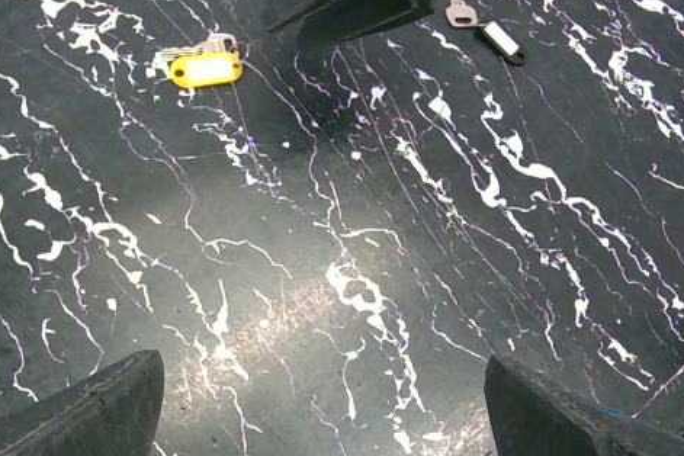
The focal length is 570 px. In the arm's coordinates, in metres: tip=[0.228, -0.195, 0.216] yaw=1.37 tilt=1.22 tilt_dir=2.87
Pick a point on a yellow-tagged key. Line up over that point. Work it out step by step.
Yellow-tagged key: pixel (220, 67)
Going straight down, the gripper lands at: (259, 439)
Gap right in the image ~ -0.041 m
Gap up in the image ~ 0.248 m
Image right, in the arm's axes = (cos(yaw), sin(yaw)) = (cos(1.37), sin(1.37)) = (0.199, 0.980)
Image up, in the arm's axes = (-sin(yaw), cos(yaw)) = (-0.980, 0.199)
Move = gap right * image right + gap up * image up = -0.041 * (0.199, 0.980) + 0.248 * (-0.980, 0.199) = (-0.251, 0.009) m
Target = tip + move = (0.228, -0.195) + (-0.251, 0.009) = (-0.023, -0.186) m
Length of the move = sqrt((-0.251)**2 + 0.009**2) = 0.251 m
Lined up already (within 0.02 m)? 0.251 >= 0.02, so no
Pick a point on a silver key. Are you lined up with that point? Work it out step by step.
Silver key: pixel (462, 16)
Going straight down, the gripper lands at: (259, 439)
Gap right in the image ~ 0.142 m
Gap up in the image ~ 0.328 m
Image right, in the arm's axes = (cos(yaw), sin(yaw)) = (cos(1.37), sin(1.37)) = (0.199, 0.980)
Image up, in the arm's axes = (-sin(yaw), cos(yaw)) = (-0.980, 0.199)
Move = gap right * image right + gap up * image up = 0.142 * (0.199, 0.980) + 0.328 * (-0.980, 0.199) = (-0.293, 0.204) m
Target = tip + move = (0.228, -0.195) + (-0.293, 0.204) = (-0.065, 0.009) m
Length of the move = sqrt((-0.293)**2 + 0.204**2) = 0.357 m
Lined up (within 0.02 m)? 0.357 >= 0.02, so no
